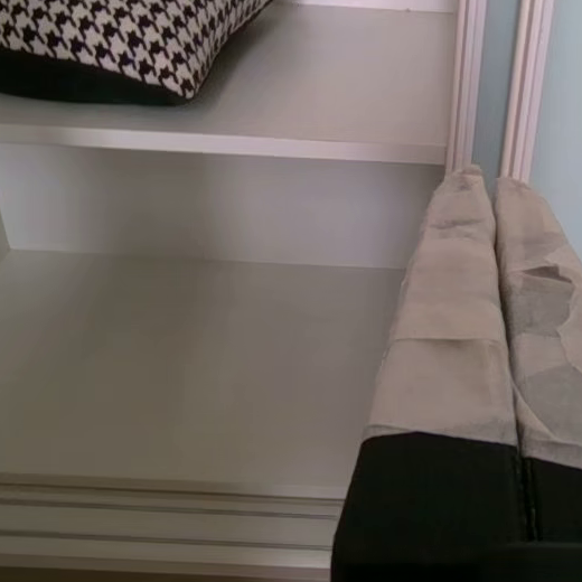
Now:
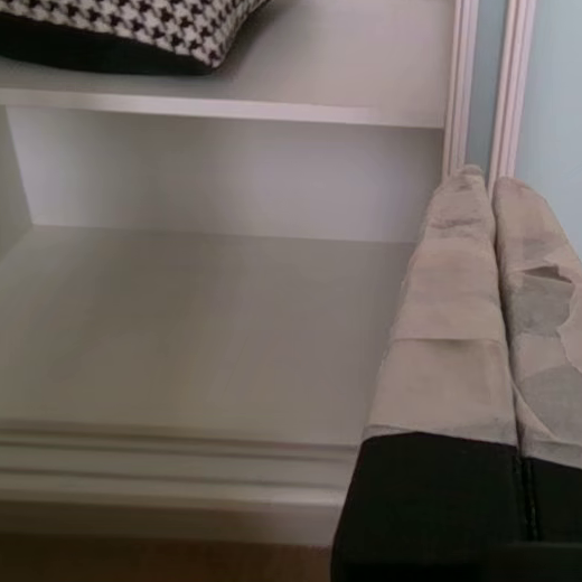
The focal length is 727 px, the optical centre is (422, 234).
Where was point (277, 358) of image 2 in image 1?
[267, 399]
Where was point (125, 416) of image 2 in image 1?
[102, 467]
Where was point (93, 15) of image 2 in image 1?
[53, 39]
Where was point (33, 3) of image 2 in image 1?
out of view
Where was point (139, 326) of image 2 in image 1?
[120, 364]
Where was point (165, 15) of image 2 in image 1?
[133, 39]
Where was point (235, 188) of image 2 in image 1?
[224, 212]
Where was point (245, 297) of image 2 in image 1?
[234, 330]
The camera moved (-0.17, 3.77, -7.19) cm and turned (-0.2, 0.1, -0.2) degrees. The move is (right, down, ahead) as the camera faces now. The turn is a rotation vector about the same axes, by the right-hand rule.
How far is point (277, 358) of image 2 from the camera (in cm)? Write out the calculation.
Match in image 1: (267, 399)
Lens distortion: small
Without the rotation = (267, 399) rotated by (0.2, -0.1, 0.2) degrees = (265, 396)
Disparity in y = 396 − 358 = 38 px
Pixels from centre = 396 − 234 = 162 px
Depth = (focal length × move down − pixels from centre × move ahead) / disparity = (727 × 3.77 − 162 × (-7.19)) / 38 = (2740.79 − (-1164.78)) / 38 = 3905.57 / 38 = 102.8 cm
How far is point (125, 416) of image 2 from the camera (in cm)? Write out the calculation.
Match in image 1: (102, 467)
Lens distortion: small
Without the rotation = (102, 467) rotated by (0.2, -0.1, 0.2) degrees = (100, 463)
Disparity in y = 463 − 416 = 47 px
Pixels from centre = 463 − 234 = 229 px
Depth = (focal length × move down − pixels from centre × move ahead) / disparity = (727 × 3.77 − 229 × (-7.19)) / 47 = (2740.79 − (-1646.51)) / 47 = 4387.3 / 47 = 93.3 cm
